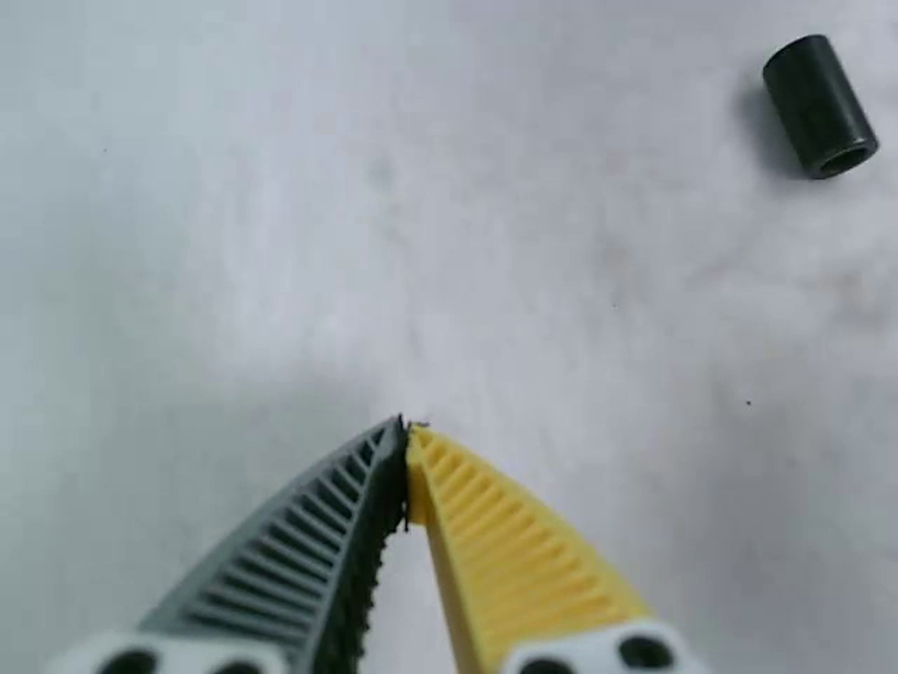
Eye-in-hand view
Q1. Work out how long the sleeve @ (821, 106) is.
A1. 3.8 cm.

